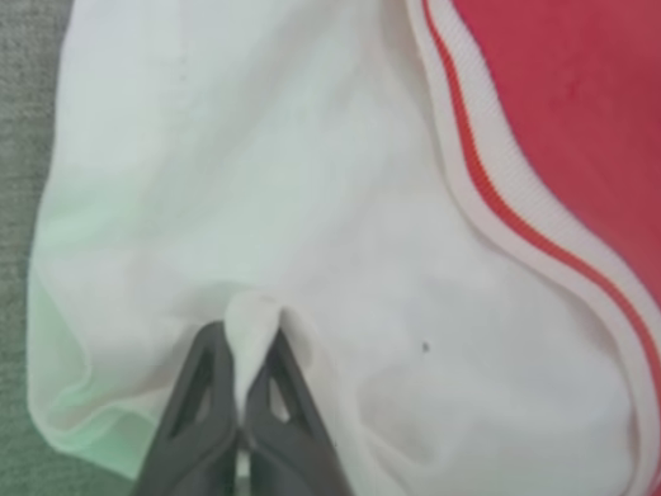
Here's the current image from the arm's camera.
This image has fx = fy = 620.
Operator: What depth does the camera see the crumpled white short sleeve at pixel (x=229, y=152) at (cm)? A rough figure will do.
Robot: Relative to the camera, the crumpled white short sleeve at pixel (x=229, y=152) sits at a depth of 11cm.
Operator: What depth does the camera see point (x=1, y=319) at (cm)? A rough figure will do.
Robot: Relative to the camera, point (x=1, y=319) sits at a depth of 10cm.
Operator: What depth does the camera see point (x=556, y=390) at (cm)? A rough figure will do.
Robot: Relative to the camera, point (x=556, y=390) sits at a depth of 12cm.
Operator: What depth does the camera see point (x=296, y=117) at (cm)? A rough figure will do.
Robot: Relative to the camera, point (x=296, y=117) sits at a depth of 11cm.
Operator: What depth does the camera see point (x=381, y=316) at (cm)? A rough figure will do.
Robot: Relative to the camera, point (x=381, y=316) sits at a depth of 11cm.
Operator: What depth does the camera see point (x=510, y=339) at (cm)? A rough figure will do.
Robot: Relative to the camera, point (x=510, y=339) sits at a depth of 12cm.
